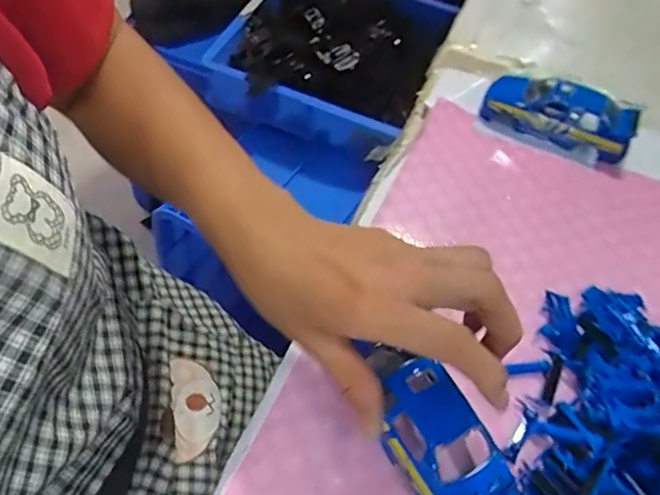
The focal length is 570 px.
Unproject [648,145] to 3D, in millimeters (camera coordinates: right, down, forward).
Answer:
(318, -102, 582)

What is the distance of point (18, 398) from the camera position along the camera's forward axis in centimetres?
23.0

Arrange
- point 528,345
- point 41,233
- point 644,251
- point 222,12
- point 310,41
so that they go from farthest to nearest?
point 222,12
point 310,41
point 644,251
point 528,345
point 41,233

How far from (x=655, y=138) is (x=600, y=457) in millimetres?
374

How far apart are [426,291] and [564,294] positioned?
7.07 inches

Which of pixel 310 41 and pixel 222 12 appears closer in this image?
pixel 310 41

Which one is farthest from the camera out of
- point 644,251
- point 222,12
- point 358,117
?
point 222,12

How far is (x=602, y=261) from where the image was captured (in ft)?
1.421

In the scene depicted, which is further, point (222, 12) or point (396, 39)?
point (222, 12)

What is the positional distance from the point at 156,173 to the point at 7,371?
14.6cm

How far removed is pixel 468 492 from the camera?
288 mm

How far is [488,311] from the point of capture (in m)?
0.259

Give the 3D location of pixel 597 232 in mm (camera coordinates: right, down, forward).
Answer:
(207, -11, 447)

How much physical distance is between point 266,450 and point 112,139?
0.220 metres

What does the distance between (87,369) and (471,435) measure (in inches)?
9.05

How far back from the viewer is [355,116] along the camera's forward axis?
31.66 inches

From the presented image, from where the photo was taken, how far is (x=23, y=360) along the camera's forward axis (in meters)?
0.234

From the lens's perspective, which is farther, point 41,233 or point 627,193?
point 627,193

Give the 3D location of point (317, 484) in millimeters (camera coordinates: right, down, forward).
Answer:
(-7, 129, 306)

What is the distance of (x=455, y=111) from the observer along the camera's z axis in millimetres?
522

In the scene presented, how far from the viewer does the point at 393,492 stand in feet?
1.011

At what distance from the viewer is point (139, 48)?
0.392 meters

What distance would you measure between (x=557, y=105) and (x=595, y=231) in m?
0.128
